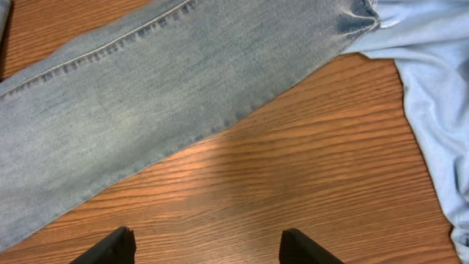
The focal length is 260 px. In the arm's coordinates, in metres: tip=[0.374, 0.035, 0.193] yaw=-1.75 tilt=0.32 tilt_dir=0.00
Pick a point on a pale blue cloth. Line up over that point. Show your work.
Pale blue cloth: at (421, 37)
Spot straight below the gripper: (217, 156)
Gap right in the picture ≈ 0.192 m
Gap up in the picture ≈ 0.119 m
Picture right, in the arm's axes = (cos(yaw), sin(yaw)) = (cos(-1.75), sin(-1.75)) = (-0.178, -0.984)
Picture up, in the arm's axes = (-sin(yaw), cos(yaw)) = (0.984, -0.178)
Move = gap right × picture right + gap up × picture up = 0.192 × (-0.178, -0.984) + 0.119 × (0.984, -0.178) = (0.083, -0.210) m
Target = tip + move = (0.374, 0.035) + (0.083, -0.210) = (0.457, -0.175) m
Distance to move = √(0.083² + (-0.210)²) = 0.226 m
Lined up before the move (within 0.02 m)? 0.226 ≥ 0.02, so no
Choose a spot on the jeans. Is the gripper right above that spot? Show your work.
Jeans: at (154, 81)
Spot straight below the gripper: (217, 156)
Gap right in the picture ≈ -0.072 m
Gap up in the picture ≈ 0.083 m
Picture right, in the arm's axes = (cos(yaw), sin(yaw)) = (cos(-1.75), sin(-1.75)) = (-0.178, -0.984)
Picture up, in the arm's axes = (-sin(yaw), cos(yaw)) = (0.984, -0.178)
Move = gap right × picture right + gap up × picture up = -0.072 × (-0.178, -0.984) + 0.083 × (0.984, -0.178) = (0.094, 0.056) m
Target = tip + move = (0.374, 0.035) + (0.094, 0.056) = (0.468, 0.091) m
Distance to move = √(0.094² + 0.056²) = 0.109 m
Lined up (within 0.02 m)? 0.109 ≥ 0.02, so no
